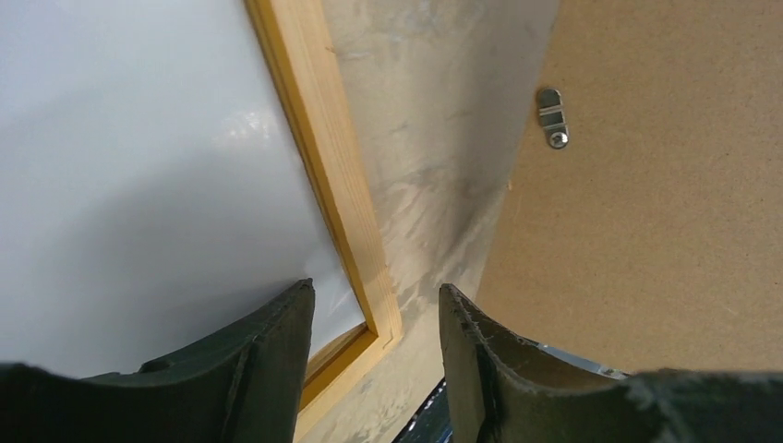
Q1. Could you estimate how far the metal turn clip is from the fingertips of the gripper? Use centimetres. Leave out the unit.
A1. 15.8

